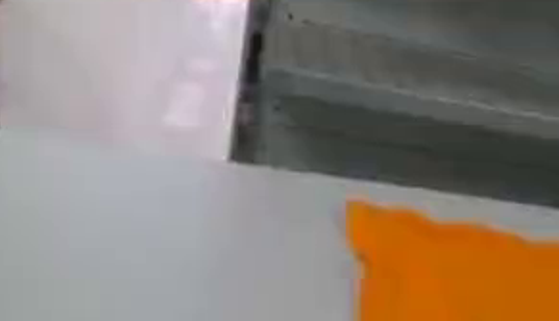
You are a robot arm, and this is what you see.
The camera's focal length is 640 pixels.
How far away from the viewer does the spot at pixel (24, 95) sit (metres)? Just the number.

1.66

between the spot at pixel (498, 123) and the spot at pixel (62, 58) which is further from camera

spot at pixel (62, 58)

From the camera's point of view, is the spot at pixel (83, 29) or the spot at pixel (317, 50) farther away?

spot at pixel (83, 29)

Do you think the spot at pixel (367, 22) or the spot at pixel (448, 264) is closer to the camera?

spot at pixel (448, 264)

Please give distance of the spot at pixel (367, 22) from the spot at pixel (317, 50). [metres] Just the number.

0.25

